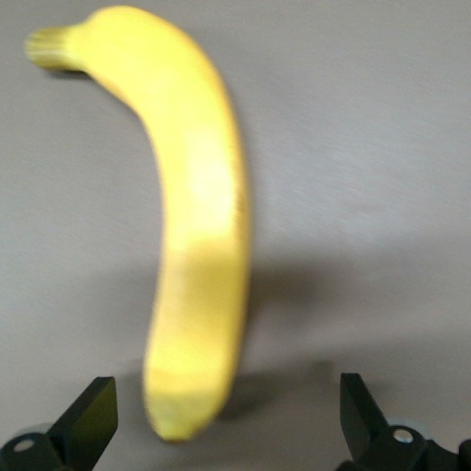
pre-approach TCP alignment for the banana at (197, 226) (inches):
0.4 to the left and 2.7 up
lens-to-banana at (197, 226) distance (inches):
5.7
